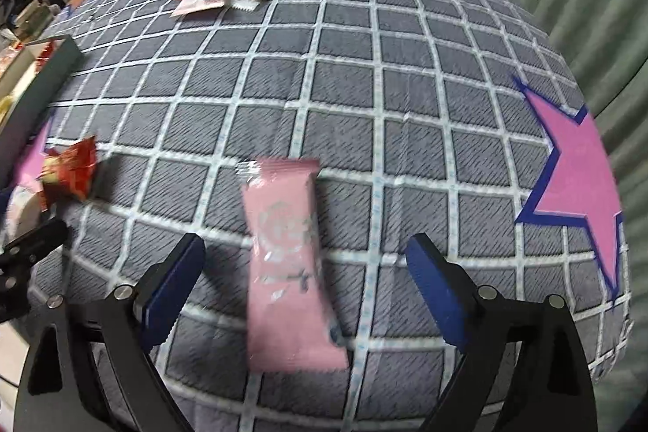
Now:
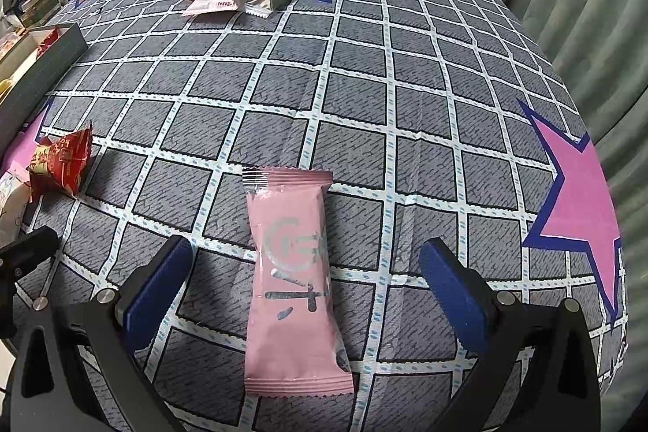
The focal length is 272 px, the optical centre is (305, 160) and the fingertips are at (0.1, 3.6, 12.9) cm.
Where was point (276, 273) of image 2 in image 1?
[271, 257]
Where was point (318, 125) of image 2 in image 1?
[306, 114]
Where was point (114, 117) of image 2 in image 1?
[116, 122]
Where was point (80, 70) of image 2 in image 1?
[78, 79]
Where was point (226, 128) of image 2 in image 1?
[220, 123]
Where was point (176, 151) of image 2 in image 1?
[176, 150]
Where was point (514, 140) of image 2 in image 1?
[506, 116]
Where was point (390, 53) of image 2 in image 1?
[377, 35]
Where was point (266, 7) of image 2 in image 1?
out of view
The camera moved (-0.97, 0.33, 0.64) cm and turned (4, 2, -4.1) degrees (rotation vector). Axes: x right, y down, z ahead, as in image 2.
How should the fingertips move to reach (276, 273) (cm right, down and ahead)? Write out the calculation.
In image 1: (271, 257)
Lens distortion: small
Without the rotation = (271, 257) rotated by (-4, -2, 4.1) degrees = (252, 276)
Parallax in x = 252 - 276 = -24 px
Pixels from centre = 252 - 305 = -53 px
Depth = (focal length · move right - pixels from centre · move ahead) / parallax = (272 · (-0.97) - (-53) · 0.64) / (-24) = (-263.84 - (-33.92)) / (-24) = -229.92 / (-24) = 9.6 cm
Right of the camera ≈ -1.1 cm
Down from the camera ≈ 4.2 cm
Offset = (right, down, depth) - fingertips = (-1.1, 4.2, 9.6) - (0.1, 3.6, 12.9) = (-1.2, 0.6, -3.3) cm
Between the fingers? maybe
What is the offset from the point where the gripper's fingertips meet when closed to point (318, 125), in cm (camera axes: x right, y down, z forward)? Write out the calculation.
In image 1: (306, 114)
Lens distortion: small
Without the rotation = (306, 114) rotated by (-4, -2, 4.1) degrees = (299, 133)
Parallax in x = 299 - 318 = -19 px
Pixels from centre = 299 - 305 = -6 px
Depth = (focal length · move right - pixels from centre · move ahead) / parallax = (272 · (-0.97) - (-6) · 0.64) / (-19) = (-263.84 - (-3.84)) / (-19) = -260 / (-19) = 13.7 cm
Right of the camera = (x - centre x) · depth / focal length = (318 - 305) · 13.7 / 272 = 0.7 cm
Down from the camera = (y - centre y) · depth / focal length = (125 - 160) · 13.7 / 272 = -1.8 cm
Offset = (right, down, depth) - fingertips = (0.7, -1.8, 13.7) - (0.1, 3.6, 12.9) = (0.6, -5.4, 0.8) cm
Between the fingers? no
